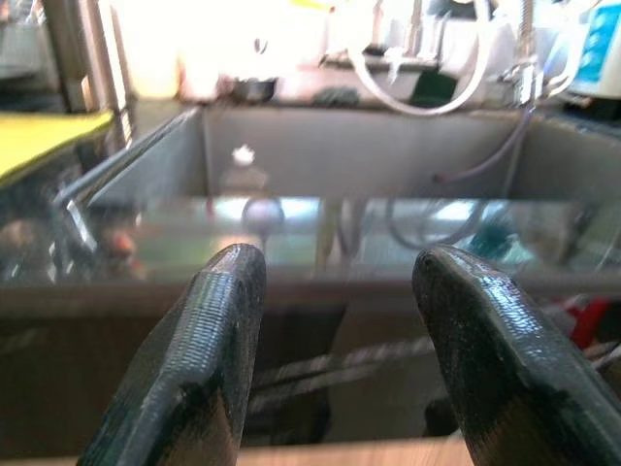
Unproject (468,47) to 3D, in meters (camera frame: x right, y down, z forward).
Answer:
(0.253, -0.293, 0.632)

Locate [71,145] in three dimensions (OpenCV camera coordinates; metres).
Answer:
(-0.199, -0.069, 0.324)

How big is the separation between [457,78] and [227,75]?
37.3cm

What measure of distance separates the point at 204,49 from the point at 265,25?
0.108 meters

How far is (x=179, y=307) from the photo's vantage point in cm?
6.7

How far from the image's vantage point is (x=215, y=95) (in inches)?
23.06

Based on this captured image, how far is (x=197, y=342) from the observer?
0.060 m

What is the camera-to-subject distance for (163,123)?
1.436 ft

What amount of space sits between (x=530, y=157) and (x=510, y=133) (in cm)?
5.1

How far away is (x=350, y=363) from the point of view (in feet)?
0.581

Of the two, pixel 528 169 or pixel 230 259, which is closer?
pixel 230 259

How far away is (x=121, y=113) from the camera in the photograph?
0.470 metres

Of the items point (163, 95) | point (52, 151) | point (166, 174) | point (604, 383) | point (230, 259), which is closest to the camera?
point (604, 383)

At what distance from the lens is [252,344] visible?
87 mm

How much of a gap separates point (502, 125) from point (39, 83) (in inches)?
28.64

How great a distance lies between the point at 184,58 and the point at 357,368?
20.88 inches

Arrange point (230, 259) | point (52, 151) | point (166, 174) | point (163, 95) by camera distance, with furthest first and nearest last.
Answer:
point (163, 95) > point (166, 174) > point (52, 151) > point (230, 259)

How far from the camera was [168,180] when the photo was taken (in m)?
0.416

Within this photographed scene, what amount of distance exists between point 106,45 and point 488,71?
22.08 inches

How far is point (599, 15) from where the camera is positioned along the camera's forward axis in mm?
574

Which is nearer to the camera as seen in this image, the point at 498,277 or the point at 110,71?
the point at 498,277

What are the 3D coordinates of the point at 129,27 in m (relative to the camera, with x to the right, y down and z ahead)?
(-0.256, -0.283, 0.552)

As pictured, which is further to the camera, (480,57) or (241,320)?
(480,57)
